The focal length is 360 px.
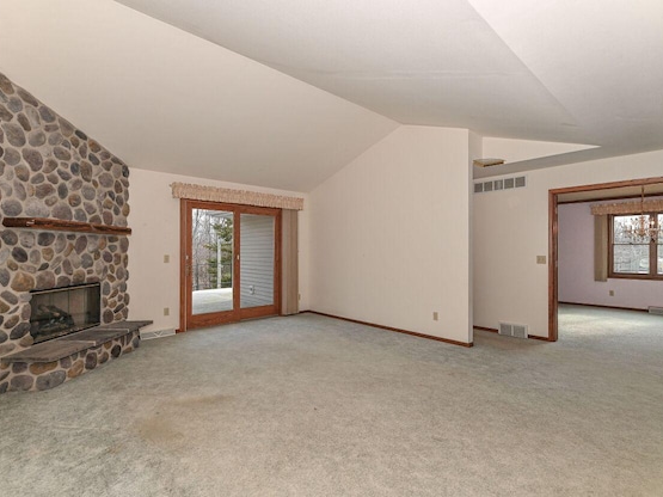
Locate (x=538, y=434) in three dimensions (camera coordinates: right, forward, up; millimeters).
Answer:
(1320, 2301, -1187)

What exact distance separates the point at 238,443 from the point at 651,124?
4210 mm

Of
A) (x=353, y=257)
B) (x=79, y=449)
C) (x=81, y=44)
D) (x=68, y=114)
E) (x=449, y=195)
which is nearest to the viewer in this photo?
(x=79, y=449)

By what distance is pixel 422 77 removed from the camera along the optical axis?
2875 mm

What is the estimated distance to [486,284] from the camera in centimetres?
530

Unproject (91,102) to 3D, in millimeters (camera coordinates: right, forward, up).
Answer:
(-2347, 3575, 1430)

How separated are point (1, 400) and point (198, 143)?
314cm

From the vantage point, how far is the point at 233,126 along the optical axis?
4354 millimetres

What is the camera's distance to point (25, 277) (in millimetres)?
3294

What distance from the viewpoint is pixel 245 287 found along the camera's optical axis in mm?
5982

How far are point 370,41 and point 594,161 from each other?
3.66m

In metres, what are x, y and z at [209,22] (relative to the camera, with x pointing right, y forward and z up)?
(-0.89, 2.66, 1.65)

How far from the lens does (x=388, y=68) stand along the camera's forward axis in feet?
9.29

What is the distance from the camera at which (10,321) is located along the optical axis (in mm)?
3138

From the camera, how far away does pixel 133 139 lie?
13.7ft

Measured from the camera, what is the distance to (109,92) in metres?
3.49

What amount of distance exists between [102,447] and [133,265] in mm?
2966

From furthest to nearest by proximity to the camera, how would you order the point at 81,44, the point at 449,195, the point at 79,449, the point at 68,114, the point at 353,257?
the point at 353,257 > the point at 449,195 > the point at 68,114 > the point at 81,44 > the point at 79,449

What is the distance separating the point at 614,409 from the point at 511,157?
119 inches

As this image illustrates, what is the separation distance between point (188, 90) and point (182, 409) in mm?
2937

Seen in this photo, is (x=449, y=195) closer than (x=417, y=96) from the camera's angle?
No

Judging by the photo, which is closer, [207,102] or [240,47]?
[240,47]

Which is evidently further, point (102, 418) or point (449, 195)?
point (449, 195)
